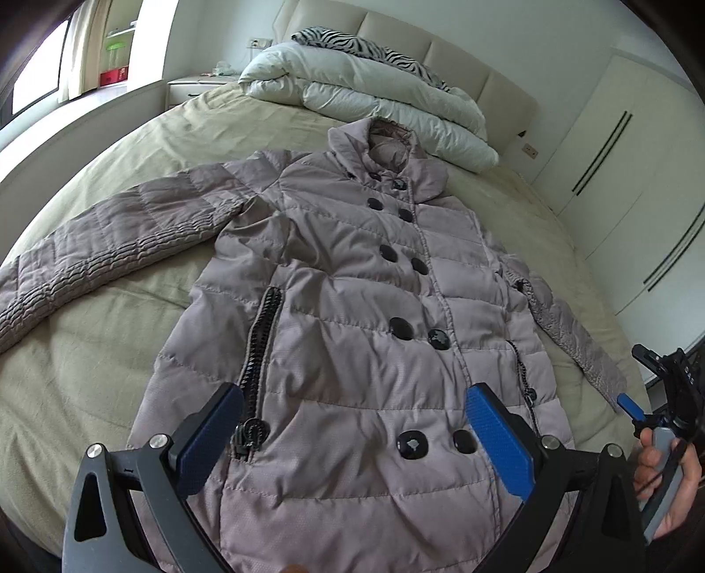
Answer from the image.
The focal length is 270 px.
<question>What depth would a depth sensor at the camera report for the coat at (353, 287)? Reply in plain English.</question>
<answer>The coat at (353, 287) has a depth from the camera of 0.266 m.</answer>
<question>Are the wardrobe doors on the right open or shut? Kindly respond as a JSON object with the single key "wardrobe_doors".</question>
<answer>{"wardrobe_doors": "shut"}</answer>
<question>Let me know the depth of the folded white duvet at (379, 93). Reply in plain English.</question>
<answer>The folded white duvet at (379, 93) has a depth from the camera of 0.674 m.</answer>
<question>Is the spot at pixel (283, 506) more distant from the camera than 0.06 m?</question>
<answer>Yes.</answer>
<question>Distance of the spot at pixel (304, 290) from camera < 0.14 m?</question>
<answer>No.</answer>
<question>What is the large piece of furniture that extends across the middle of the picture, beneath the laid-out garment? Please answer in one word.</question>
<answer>Bed</answer>
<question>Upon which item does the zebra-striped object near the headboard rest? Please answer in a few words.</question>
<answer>On the pale folded duvet</answer>
